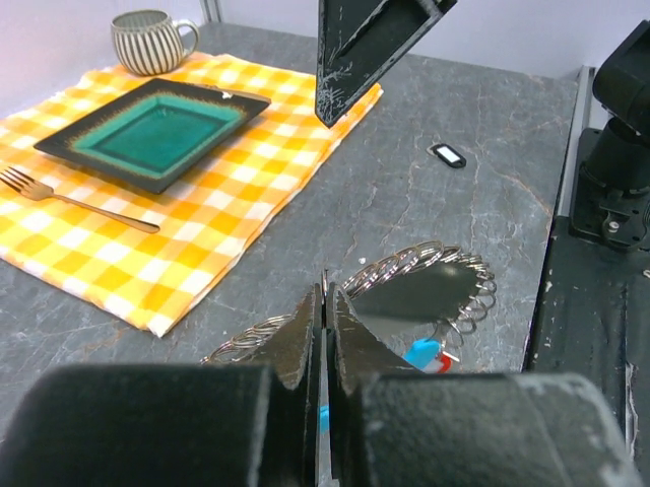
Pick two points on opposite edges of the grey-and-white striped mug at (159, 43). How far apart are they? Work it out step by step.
Real span ≈ 12.5 cm
Edge pixels: (114, 43), (197, 43)
Span in the image = 197 − 114 = 83 px
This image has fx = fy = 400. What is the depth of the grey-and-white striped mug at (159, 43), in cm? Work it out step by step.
Depth = focal length × real span ÷ span in the image = 400 × 12.5 ÷ 83 = 60.2 cm
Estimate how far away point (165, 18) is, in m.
0.623
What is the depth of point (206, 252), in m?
0.369
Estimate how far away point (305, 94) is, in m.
0.577
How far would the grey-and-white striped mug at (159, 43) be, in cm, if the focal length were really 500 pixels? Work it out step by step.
Depth = focal length × real span ÷ span in the image = 500 × 12.5 ÷ 83 = 75.3 cm
